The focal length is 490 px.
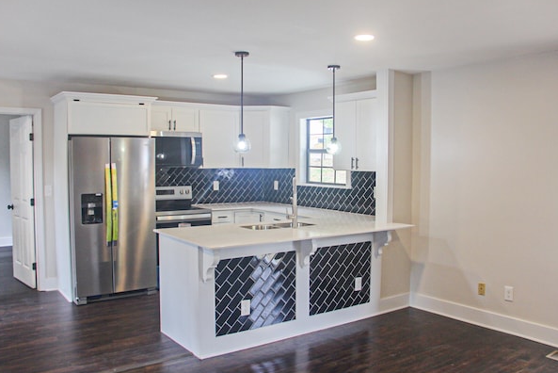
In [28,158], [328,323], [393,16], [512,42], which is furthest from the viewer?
[28,158]

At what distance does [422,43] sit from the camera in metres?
3.76

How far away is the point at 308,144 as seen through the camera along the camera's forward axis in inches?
251

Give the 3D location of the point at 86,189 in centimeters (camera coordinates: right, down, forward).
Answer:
(-201, 3, 514)

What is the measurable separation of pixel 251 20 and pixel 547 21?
1.87m

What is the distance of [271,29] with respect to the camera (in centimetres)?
337

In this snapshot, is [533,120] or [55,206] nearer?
[533,120]

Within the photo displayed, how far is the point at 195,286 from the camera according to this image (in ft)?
12.2

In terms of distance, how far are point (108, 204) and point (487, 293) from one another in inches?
151

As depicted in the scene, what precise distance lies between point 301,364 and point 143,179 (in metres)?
2.81

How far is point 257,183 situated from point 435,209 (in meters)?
2.86

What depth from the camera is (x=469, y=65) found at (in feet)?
14.9

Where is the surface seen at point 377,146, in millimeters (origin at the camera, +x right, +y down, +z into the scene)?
(978, -396, 4915)

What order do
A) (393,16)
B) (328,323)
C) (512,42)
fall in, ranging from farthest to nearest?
(328,323), (512,42), (393,16)

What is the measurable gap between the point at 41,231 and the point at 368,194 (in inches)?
146

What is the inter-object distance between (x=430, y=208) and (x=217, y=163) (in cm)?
278

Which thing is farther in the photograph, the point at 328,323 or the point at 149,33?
the point at 328,323

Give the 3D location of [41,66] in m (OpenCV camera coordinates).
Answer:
(-2.24, -1.13, 4.65)

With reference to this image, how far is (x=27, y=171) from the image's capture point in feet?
18.4

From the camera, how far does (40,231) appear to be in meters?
5.59

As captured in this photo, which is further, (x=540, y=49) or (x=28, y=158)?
(x=28, y=158)

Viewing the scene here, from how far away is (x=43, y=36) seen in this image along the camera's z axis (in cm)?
357

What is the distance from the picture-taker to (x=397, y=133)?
492 centimetres
